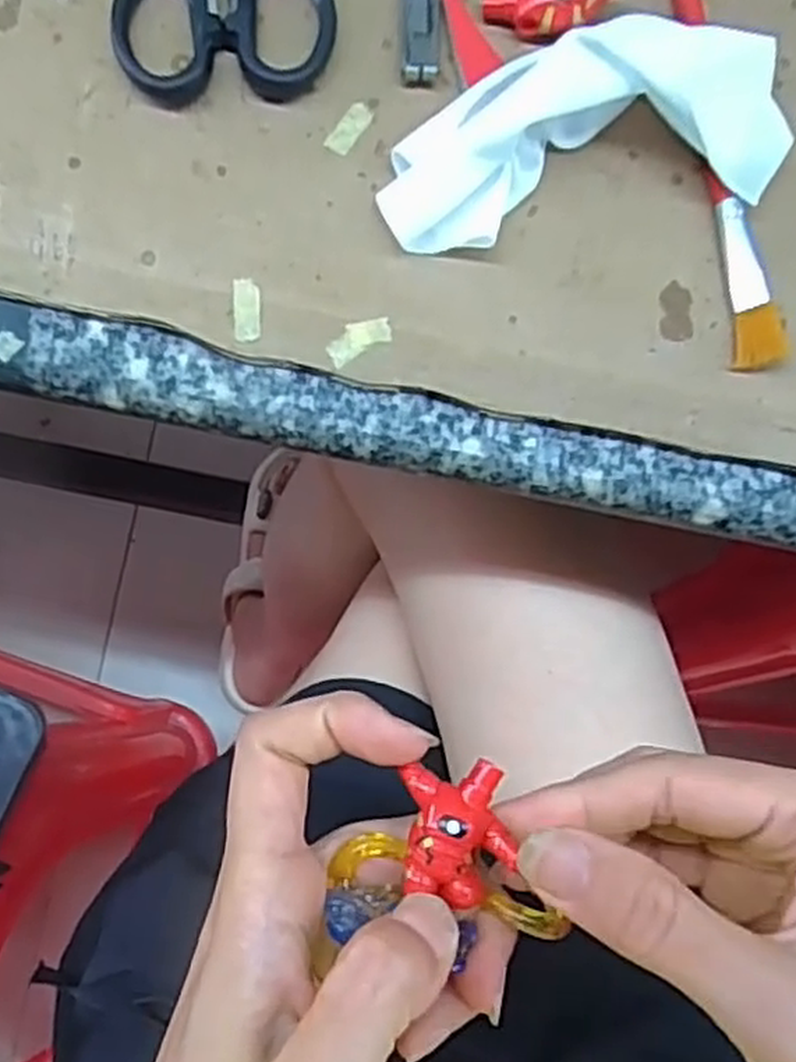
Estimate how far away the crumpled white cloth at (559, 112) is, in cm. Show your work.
Edges: (376, 194), (789, 125)
True span ≈ 12.0 cm
Span in pixels = √((789 - 376)² + (194 - 125)²) = 419 px
Focal length ≈ 900 px
Distance = focal length × true span / span in pixels = 900 × 12.0 / 419 = 25.8 cm
